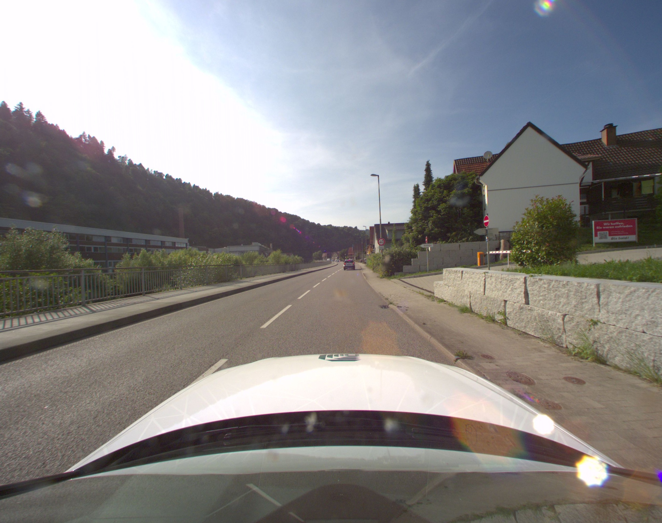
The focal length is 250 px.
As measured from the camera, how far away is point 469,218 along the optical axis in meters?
18.8

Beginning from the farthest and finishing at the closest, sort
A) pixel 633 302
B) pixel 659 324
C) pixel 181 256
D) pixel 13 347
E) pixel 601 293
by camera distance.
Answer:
pixel 181 256 > pixel 13 347 > pixel 601 293 > pixel 633 302 > pixel 659 324

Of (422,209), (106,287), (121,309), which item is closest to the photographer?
(121,309)

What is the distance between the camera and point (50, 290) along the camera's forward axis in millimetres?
8073

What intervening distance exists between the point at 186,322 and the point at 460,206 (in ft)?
65.1

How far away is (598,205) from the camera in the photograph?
60.7 feet

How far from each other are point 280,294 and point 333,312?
4.82 meters

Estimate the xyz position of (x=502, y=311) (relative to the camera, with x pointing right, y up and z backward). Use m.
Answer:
(3.40, -1.04, -5.06)

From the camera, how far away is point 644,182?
57.6ft

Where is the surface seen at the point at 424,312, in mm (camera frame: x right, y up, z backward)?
(2397, -1391, -6668)

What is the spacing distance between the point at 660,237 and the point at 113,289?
27547 mm

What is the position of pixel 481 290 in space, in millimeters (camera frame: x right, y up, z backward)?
(3428, -714, -5827)

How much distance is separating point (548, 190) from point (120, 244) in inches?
3282

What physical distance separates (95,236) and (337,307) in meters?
73.5

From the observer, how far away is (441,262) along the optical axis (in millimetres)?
17164

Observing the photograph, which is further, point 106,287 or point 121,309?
point 106,287

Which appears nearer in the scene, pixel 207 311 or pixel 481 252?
pixel 207 311

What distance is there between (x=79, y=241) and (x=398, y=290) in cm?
7176

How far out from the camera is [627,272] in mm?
3362

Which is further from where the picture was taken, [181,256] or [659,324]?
[181,256]

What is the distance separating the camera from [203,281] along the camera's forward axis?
596 inches

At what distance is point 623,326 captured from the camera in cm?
297

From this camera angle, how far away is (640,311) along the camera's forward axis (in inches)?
110
